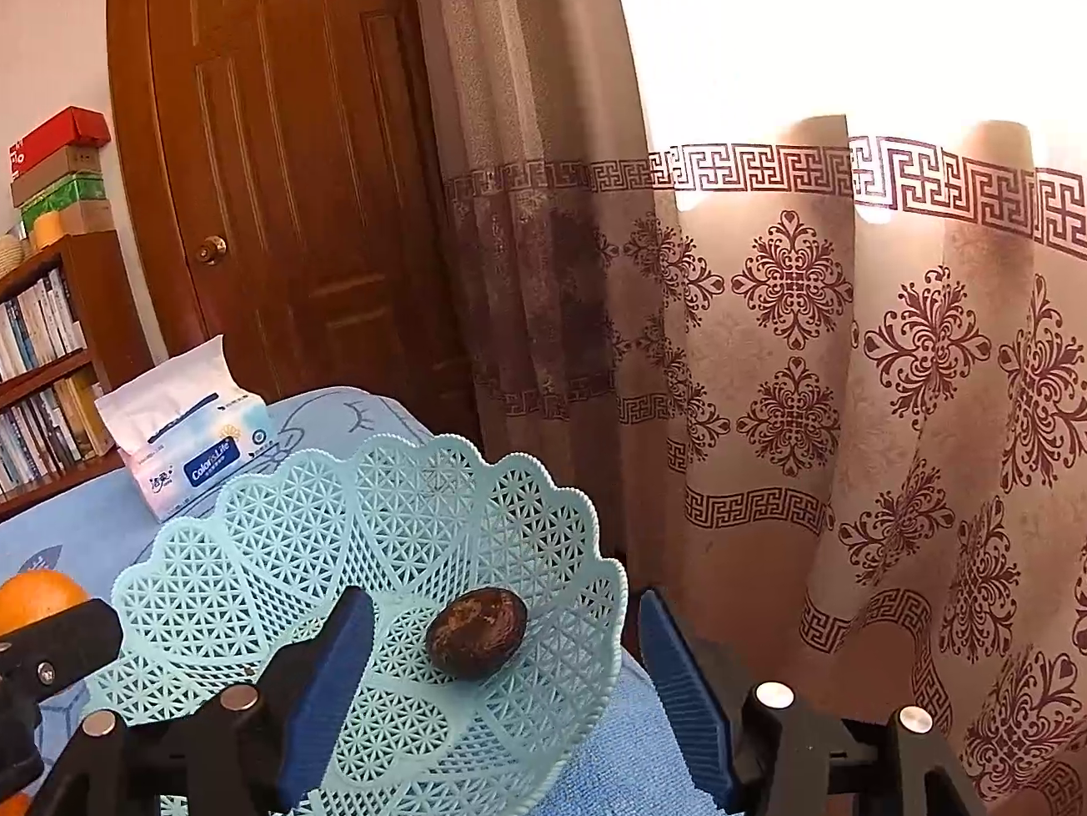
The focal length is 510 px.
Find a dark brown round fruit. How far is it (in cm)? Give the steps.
Location: (477, 631)
Edge pixels: (439, 671), (517, 594)
Span in pixels = √((517 - 439)² + (671 - 594)²) = 110 px
Physical span ≈ 4.2 cm
Depth = focal length × physical span / span in pixels = 510 × 4.2 / 110 = 19.5 cm
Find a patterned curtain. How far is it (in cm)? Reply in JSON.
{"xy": [884, 420], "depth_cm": 29.2}
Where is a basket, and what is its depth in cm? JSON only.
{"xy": [308, 537], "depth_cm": 25.2}
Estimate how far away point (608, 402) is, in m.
0.900
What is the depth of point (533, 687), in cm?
17.2
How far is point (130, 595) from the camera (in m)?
0.180
